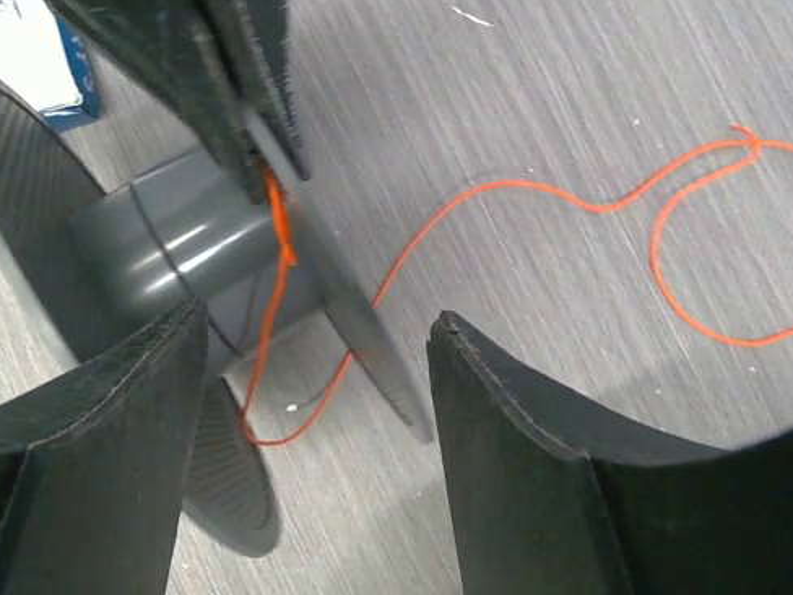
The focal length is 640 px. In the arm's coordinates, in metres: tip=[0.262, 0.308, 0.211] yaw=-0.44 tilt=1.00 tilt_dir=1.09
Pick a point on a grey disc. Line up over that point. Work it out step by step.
Grey disc: pixel (26, 182)
Where the gripper would land: (303, 321)
Gap right in the image ≈ -0.083 m
Gap up in the image ≈ 0.040 m
Image right, in the arm's axes = (cos(yaw), sin(yaw)) = (cos(-0.44), sin(-0.44)) = (0.905, -0.426)
Image up, in the arm's axes = (-sin(yaw), cos(yaw)) = (0.426, 0.905)
Move = gap right × image right + gap up × image up = -0.083 × (0.905, -0.426) + 0.040 × (0.426, 0.905) = (-0.058, 0.072) m
New position = tip + move = (0.262, 0.308) + (-0.058, 0.072) = (0.204, 0.380) m
Distance to move = √((-0.058)² + 0.072²) = 0.092 m
Lined up before the move (within 0.02 m)? 0.092 ≥ 0.02, so no
